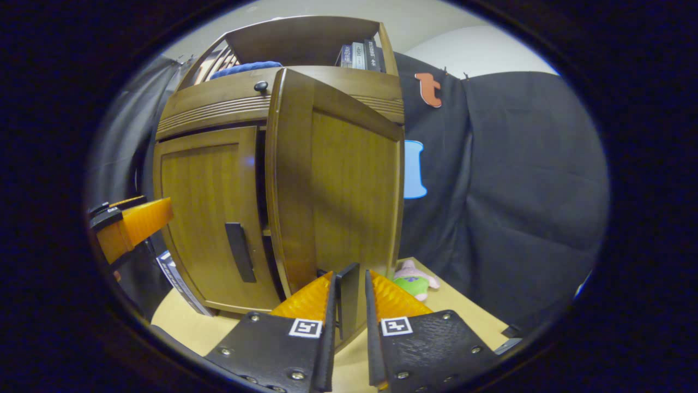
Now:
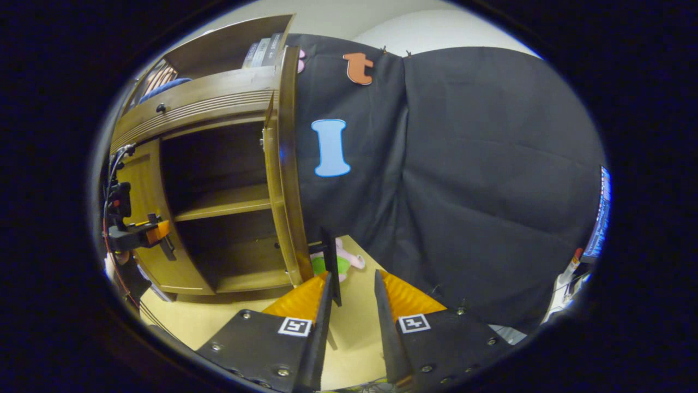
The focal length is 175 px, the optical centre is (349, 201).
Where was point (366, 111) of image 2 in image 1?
[439, 135]
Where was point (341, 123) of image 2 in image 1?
[419, 145]
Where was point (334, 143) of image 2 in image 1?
[414, 165]
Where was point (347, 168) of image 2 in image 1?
[424, 191]
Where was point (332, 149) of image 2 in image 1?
[413, 171]
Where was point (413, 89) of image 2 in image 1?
[476, 114]
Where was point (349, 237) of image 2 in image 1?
[415, 259]
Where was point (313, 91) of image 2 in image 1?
hidden
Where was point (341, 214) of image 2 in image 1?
[411, 235]
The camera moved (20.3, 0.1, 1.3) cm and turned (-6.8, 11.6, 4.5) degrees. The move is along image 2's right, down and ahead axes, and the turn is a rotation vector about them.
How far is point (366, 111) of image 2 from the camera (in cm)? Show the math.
Same point in image 1: (439, 135)
Lens distortion: too large to triangulate
Depth by eye ≈ 83.2 cm
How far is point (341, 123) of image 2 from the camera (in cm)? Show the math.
Same point in image 1: (419, 145)
Lens distortion: too large to triangulate
Depth by eye ≈ 79.5 cm
